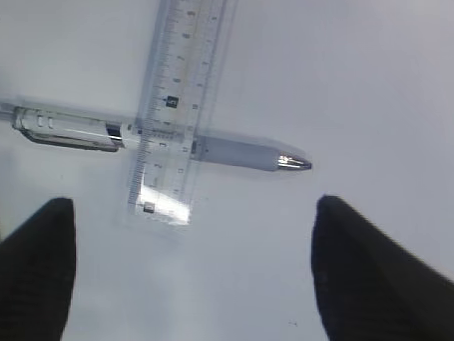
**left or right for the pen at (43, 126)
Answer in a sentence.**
Relative to my fingers, the pen at (43, 126) is on my left.

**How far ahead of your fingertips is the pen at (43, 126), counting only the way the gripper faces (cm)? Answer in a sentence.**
The axial distance from the jaws to the pen at (43, 126) is 10cm.

